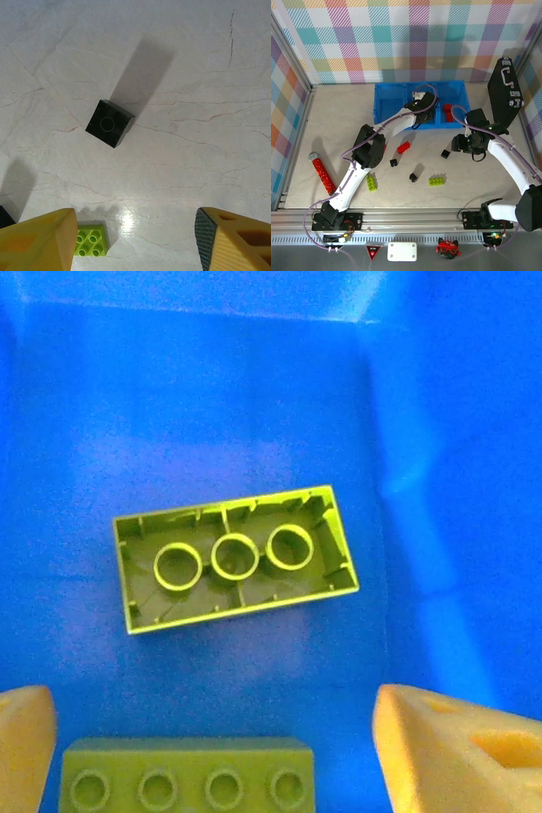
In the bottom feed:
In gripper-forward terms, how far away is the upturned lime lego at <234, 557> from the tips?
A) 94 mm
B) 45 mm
B) 45 mm

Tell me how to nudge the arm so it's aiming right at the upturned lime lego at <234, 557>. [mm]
6 mm right / 13 mm up

